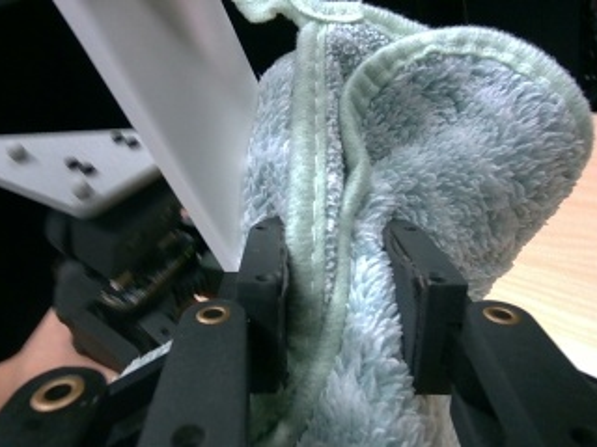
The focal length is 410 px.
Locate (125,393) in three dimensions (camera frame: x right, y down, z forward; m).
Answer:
(-0.026, 0.026, 0.061)

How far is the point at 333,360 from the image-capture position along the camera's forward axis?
3.28 inches

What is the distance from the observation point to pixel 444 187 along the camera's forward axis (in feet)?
0.337

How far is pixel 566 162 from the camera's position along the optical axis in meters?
0.103

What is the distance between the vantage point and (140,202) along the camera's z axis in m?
0.159

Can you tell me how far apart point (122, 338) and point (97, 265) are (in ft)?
0.099

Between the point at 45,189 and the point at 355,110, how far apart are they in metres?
0.105

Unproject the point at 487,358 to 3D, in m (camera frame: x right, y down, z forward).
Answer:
(0.028, 0.020, 0.059)

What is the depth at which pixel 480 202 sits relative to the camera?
10.4cm

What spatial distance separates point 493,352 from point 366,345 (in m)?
0.027

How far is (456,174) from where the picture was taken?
0.102m

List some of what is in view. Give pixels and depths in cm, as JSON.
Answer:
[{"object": "bunched pale-green towel", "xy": [422, 159], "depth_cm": 10.7}]

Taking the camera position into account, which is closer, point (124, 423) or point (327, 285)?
point (124, 423)

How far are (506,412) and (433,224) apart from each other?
58 millimetres

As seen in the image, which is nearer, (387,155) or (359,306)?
(359,306)

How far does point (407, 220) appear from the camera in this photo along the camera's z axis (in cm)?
9.8

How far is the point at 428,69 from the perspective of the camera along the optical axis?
0.349 ft

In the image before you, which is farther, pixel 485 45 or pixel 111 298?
pixel 111 298
